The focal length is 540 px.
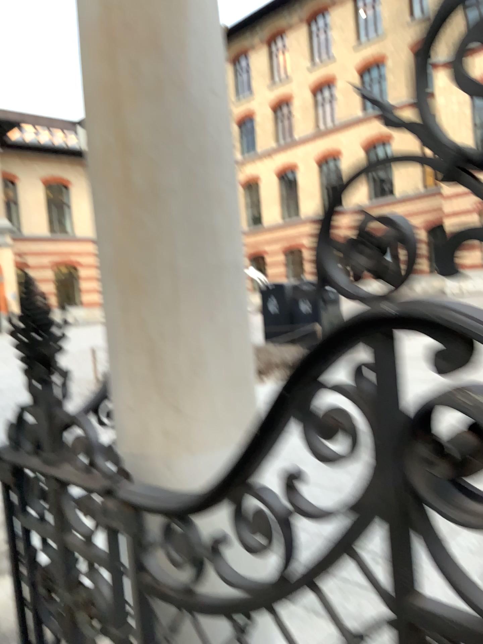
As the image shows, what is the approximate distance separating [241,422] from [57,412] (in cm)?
44

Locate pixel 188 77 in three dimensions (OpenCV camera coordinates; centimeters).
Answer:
(-12, -56, 127)

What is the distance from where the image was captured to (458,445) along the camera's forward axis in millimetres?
521

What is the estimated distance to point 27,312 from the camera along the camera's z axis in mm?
1192

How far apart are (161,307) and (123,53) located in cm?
60

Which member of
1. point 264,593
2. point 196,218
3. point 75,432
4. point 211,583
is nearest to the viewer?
point 264,593

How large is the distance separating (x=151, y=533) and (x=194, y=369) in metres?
0.41

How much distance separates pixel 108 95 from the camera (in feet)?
4.18

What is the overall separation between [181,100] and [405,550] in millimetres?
1065

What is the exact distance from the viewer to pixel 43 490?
50.2 inches

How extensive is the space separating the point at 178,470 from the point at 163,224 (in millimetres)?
588

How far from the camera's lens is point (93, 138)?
1313 mm

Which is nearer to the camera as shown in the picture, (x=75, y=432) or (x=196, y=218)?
(x=75, y=432)

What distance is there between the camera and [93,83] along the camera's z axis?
127cm

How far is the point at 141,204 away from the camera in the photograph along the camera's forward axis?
4.17 feet

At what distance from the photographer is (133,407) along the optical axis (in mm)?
1319

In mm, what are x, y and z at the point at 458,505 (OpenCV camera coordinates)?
(222, 195, 551)

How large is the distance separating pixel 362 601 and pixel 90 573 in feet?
5.57

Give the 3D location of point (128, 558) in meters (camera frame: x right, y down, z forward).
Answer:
(-0.21, 0.46, 1.02)

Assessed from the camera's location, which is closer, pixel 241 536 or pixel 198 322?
pixel 241 536

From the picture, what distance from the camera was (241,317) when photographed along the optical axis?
52.2 inches

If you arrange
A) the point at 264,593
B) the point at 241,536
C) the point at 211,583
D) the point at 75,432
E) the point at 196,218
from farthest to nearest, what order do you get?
the point at 196,218 > the point at 75,432 > the point at 211,583 > the point at 241,536 > the point at 264,593

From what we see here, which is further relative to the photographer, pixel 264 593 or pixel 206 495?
pixel 206 495
